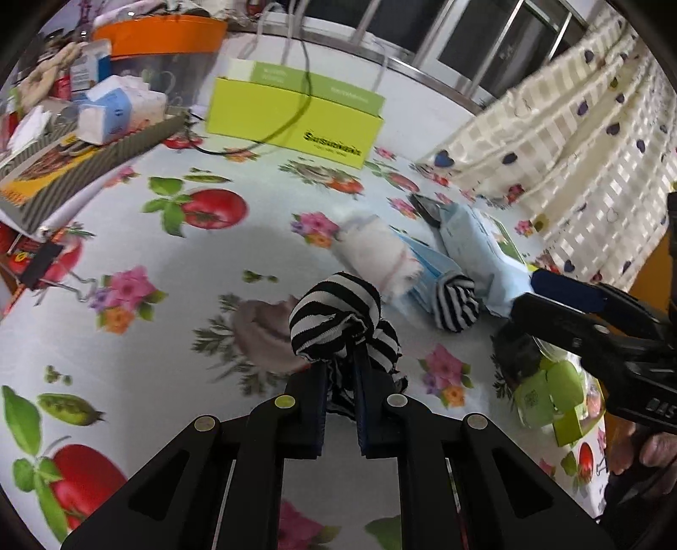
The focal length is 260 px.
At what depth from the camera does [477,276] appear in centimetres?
24.3

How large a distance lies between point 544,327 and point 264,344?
6.13 inches

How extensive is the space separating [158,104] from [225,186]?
9.93 inches

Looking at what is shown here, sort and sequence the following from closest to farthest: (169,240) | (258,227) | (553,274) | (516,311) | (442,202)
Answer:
(516,311) < (553,274) < (169,240) < (258,227) < (442,202)

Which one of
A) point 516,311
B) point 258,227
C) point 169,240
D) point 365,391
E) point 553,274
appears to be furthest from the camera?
point 258,227

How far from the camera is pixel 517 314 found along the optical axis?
10.4 cm

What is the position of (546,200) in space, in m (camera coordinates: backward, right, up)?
(-0.564, 0.611, 0.226)

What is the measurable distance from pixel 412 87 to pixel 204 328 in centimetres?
59.1

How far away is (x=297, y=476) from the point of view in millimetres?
105

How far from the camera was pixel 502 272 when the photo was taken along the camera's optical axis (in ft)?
0.741

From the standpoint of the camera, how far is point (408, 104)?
476 millimetres

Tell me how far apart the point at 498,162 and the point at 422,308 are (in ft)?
1.651

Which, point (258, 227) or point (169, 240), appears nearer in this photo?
point (169, 240)

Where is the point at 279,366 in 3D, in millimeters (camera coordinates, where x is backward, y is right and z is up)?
(-147, -35, -55)

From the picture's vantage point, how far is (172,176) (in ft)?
0.760

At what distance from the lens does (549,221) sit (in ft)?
1.844

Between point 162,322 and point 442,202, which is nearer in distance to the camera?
point 162,322

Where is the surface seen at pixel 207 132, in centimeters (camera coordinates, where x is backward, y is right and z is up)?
(-33.7, -21.0, 23.3)

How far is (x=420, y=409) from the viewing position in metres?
0.071

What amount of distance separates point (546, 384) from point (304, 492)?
0.696 feet

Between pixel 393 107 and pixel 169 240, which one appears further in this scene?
pixel 393 107

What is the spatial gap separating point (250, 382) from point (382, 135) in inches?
22.64

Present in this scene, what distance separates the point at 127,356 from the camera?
0.359 ft
